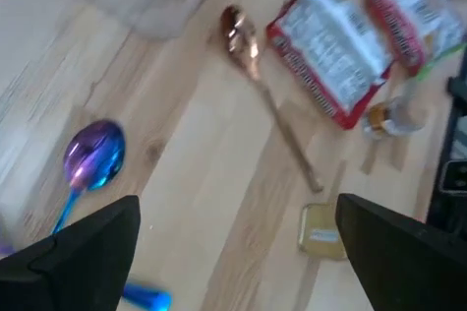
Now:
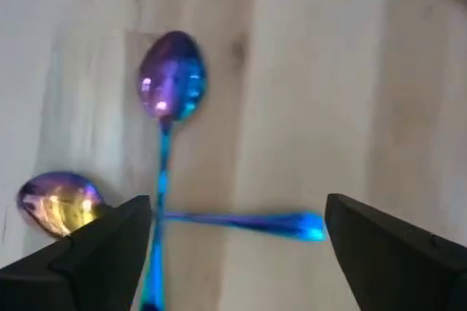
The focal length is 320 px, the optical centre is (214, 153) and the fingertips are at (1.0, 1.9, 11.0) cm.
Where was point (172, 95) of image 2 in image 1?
[92, 166]
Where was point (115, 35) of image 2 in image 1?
[64, 104]
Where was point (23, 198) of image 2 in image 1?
out of view
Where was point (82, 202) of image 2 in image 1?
out of view
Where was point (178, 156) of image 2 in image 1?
[77, 215]
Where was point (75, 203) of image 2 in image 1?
out of view
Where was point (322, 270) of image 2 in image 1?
out of view
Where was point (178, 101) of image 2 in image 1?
[95, 173]
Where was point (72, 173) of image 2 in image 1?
out of view
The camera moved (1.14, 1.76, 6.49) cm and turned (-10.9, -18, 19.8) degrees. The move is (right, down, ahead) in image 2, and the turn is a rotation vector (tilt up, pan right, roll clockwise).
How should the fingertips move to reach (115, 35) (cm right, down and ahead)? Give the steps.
Same point in image 1: (64, 104)
Lens distortion: small
Without the rotation = (64, 104) rotated by (10.9, 18, -19.8) degrees = (153, 83)
Disparity in y = 83 - 35 = 48 px
Pixels from centre = 83 - 153 = -70 px
Depth = (focal length × move down - pixels from centre × move ahead) / disparity = (320 × 1.76 - (-70) × 6.49) / 48 = (563.2 - (-454.3)) / 48 = 1017.5 / 48 = 21.2 cm
Right of the camera = (x - centre x) × depth / focal length = (115 - 214) × 21.2 / 320 = -6.6 cm
Down from the camera = (y - centre y) × depth / focal length = (35 - 153) × 21.2 / 320 = -7.8 cm
Offset = (right, down, depth) - fingertips = (-6.6, -7.8, 21.2) - (1.0, 1.9, 11.0) = (-7.6, -9.7, 10.2) cm
If I closed now, would that point be between the fingertips? no
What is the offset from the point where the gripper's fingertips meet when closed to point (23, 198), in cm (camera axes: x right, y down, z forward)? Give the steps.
Same point in image 1: out of view, so can't triangulate
Depth by eye ≈ 20.0 cm
Right of the camera ≈ -12.1 cm
Down from the camera ≈ 2.8 cm
Offset = (right, down, depth) - fingertips = (-12.1, 2.8, 20.0) - (1.0, 1.9, 11.0) = (-13.1, 0.9, 9.0) cm
If I closed now, would that point be between the fingertips? no
